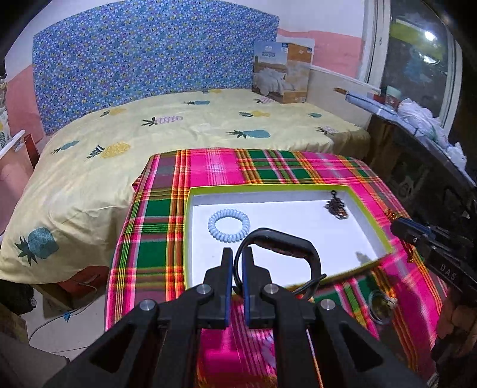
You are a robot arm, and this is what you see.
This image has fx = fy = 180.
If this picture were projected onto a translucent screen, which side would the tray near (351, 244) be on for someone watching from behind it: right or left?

Left.

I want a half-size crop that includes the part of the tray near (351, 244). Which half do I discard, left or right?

Left.

